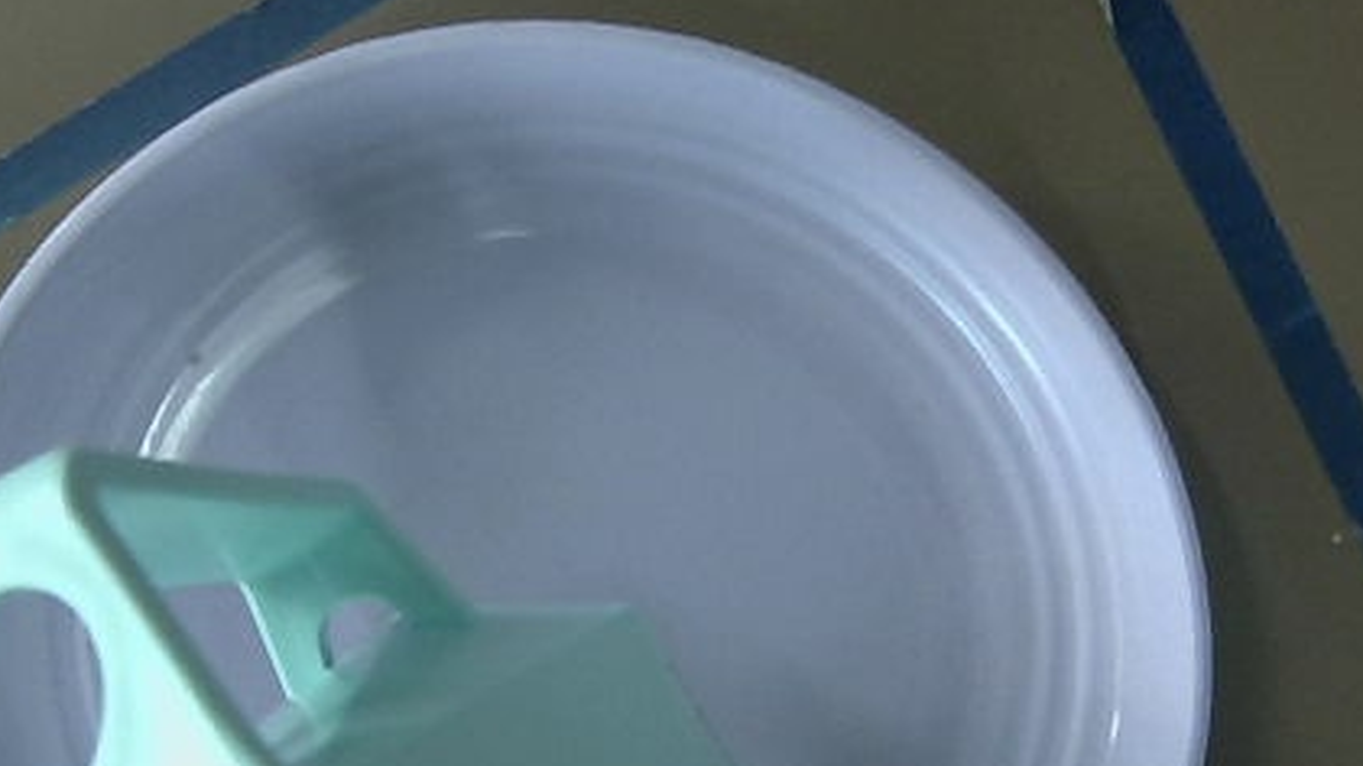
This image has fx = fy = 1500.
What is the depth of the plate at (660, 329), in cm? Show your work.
Actual size ≈ 18.1 cm
Opposite edges: (123, 167), (1198, 759)
Size in pixels = √((1198 - 123)² + (759 - 167)²) = 1227 px
Depth = focal length × actual size / size in pixels = 1500 × 18.1 / 1227 = 22.1 cm
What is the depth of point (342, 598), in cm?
23.1
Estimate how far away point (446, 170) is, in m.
0.229
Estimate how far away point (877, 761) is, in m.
0.252
